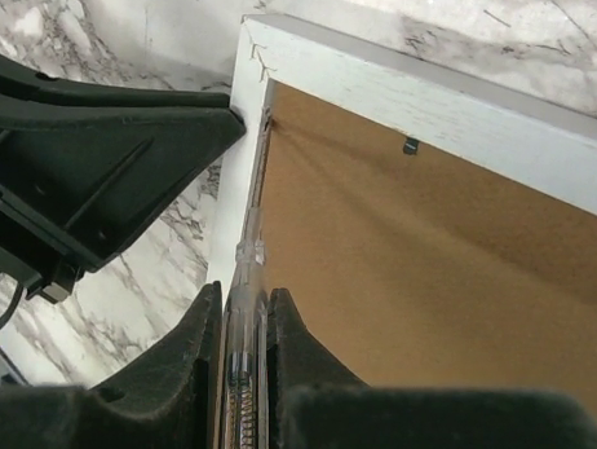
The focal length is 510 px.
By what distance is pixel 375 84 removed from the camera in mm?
170

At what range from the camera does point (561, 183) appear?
14.6 cm

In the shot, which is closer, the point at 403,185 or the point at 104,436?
the point at 104,436

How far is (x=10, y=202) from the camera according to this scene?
18.0 centimetres

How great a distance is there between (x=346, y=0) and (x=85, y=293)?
0.316 metres

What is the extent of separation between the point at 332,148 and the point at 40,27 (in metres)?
0.245

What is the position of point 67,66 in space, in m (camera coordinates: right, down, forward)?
(-0.148, -0.101, 0.317)

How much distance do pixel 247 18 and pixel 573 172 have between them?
0.124 metres

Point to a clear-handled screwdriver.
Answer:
(242, 369)

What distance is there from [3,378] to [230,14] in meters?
0.603

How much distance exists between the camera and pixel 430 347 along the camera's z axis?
0.198 metres

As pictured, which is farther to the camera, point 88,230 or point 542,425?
point 88,230

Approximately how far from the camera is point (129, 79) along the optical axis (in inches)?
11.14

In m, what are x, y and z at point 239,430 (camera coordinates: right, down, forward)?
(-0.011, 0.040, 0.096)

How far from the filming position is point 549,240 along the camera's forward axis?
158 mm

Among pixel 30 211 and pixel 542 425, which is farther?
pixel 30 211

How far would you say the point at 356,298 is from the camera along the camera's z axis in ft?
0.705

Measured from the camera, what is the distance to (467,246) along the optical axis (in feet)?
0.575
